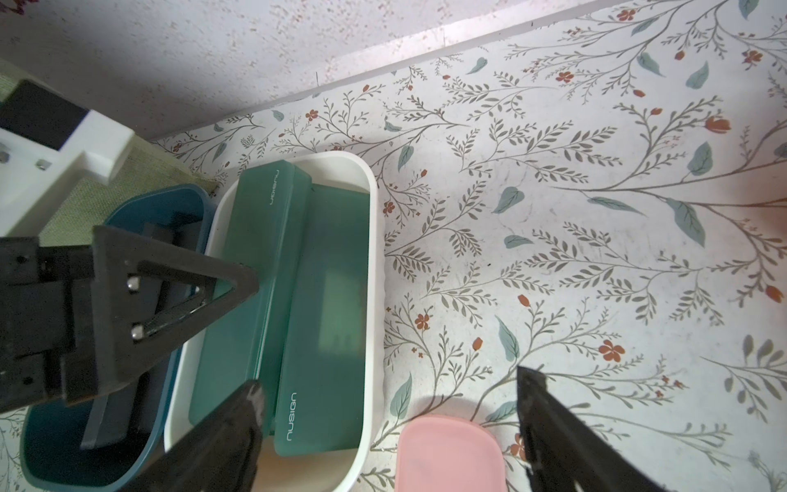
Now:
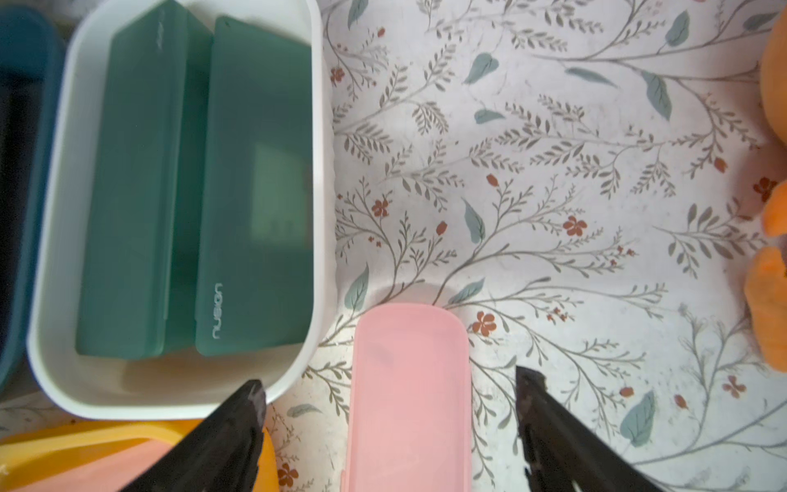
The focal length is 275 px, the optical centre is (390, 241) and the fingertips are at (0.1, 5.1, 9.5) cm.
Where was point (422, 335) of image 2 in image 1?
[459, 453]
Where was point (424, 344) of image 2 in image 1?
[462, 462]
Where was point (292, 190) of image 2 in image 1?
[350, 309]
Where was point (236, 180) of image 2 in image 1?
[311, 301]
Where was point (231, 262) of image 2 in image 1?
[304, 372]
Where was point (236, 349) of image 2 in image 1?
[304, 451]
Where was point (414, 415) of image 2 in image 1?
out of view
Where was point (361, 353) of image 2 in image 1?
[403, 462]
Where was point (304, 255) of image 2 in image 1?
[358, 364]
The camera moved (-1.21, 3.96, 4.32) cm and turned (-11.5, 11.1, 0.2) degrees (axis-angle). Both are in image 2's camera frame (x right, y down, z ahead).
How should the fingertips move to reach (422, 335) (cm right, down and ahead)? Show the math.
Same point in image 1: (459, 453)
Lens distortion: small, but non-square pixels can throw off triangulation
Depth ≈ 18.0 cm
Right of the camera ≈ 2.1 cm
Down from the camera ≈ 5.8 cm
From the fingertips = (right, down, depth) - fingertips = (2.1, 5.8, 18.0) - (0.1, 5.1, 9.5) = (2.0, 0.7, 8.5) cm
Would closing now pinch that exact spot? no
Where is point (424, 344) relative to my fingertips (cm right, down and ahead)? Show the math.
Same point in image 1: (462, 462)
Lens distortion: small, but non-square pixels can throw off triangulation
Depth ≈ 17.9 cm
Right of the camera ≈ 2.3 cm
Down from the camera ≈ 6.3 cm
From the fingertips = (right, down, depth) - fingertips = (2.3, 6.3, 17.9) - (0.1, 5.1, 9.5) = (2.2, 1.2, 8.4) cm
Would closing now pinch that exact spot? no
